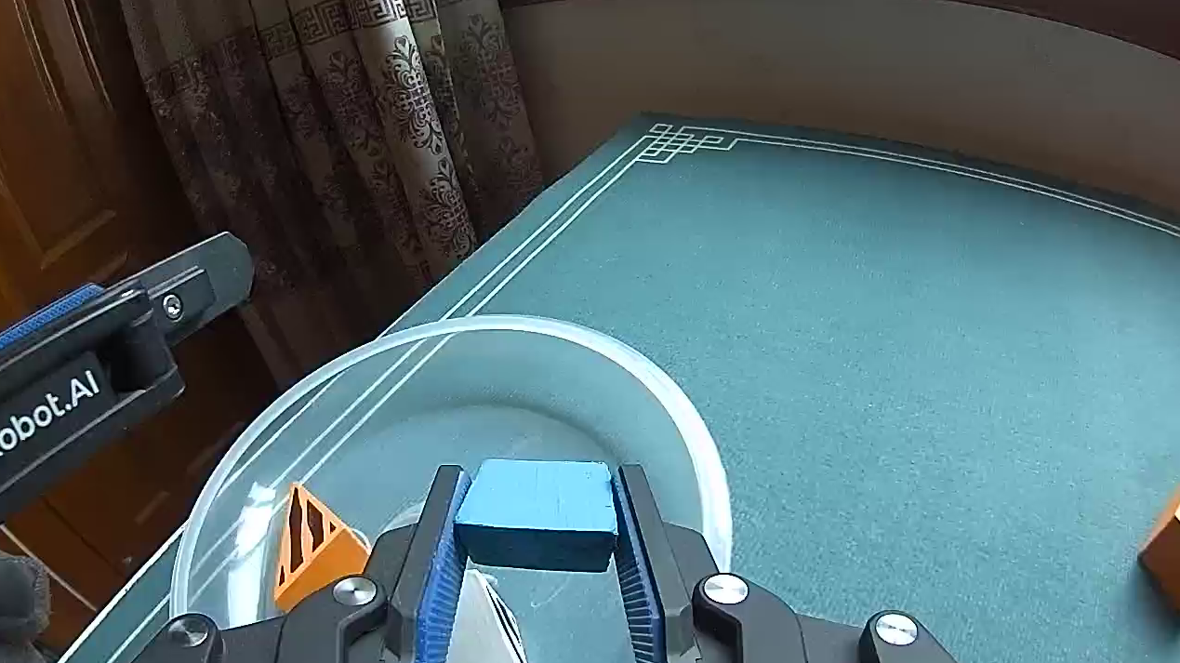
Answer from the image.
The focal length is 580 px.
1. Were the two exactly the same model, which would appear bigger in this gripper's view, the blue rectangular block at pixel column 538, row 517 or the white wedge?
The blue rectangular block
2. To crop away whatever lies beyond the blue rectangular block at pixel column 538, row 517, on the side opposite the orange triangular block at pixel column 315, row 545, which edge of the image would you trim, right or left?
Right
3. If the two objects were actually the same size, which would look bigger in the image, the blue rectangular block at pixel column 538, row 517 or the orange triangular block at pixel column 315, row 545?
The blue rectangular block
4. Suppose the frame were flipped horizontally; would the orange triangular block at pixel column 315, row 545 then be rightward of the blue rectangular block at pixel column 538, row 517?
Yes
